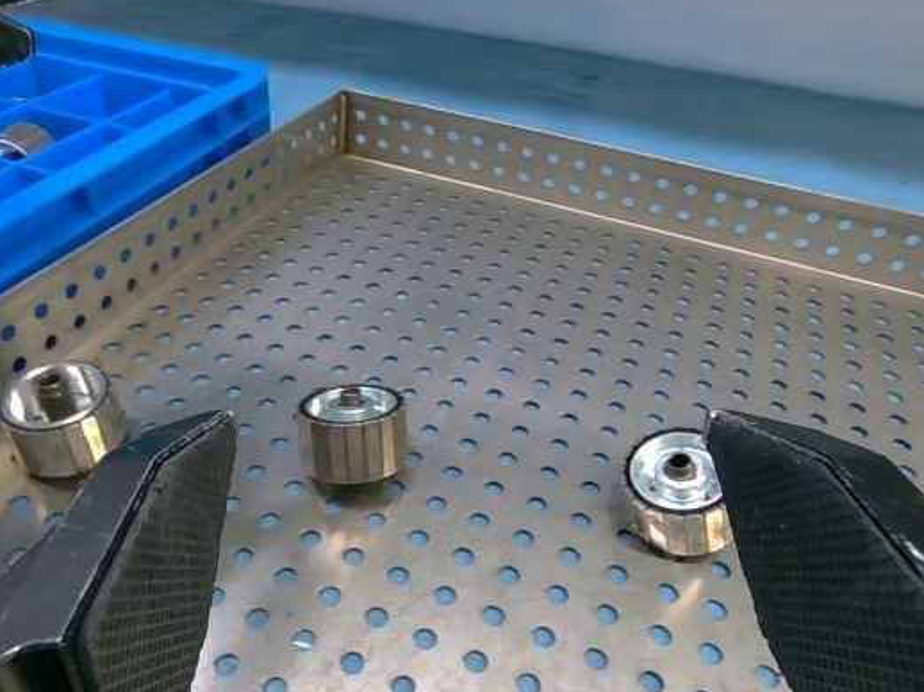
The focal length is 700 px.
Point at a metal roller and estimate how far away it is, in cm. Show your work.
Location: (352, 425)
Endpoints: (302, 438), (405, 430)
Size in the image = √((405 − 302)² + (438 − 430)²) = 103 px
Real size ≈ 3.4 cm
Depth = focal length × real size ÷ size in the image = 700 × 3.4 ÷ 103 = 23.1 cm
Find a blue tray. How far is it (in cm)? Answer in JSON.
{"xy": [90, 84], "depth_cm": 41.2}
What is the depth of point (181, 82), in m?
0.399
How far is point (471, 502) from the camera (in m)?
0.238
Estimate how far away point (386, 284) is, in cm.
33.3
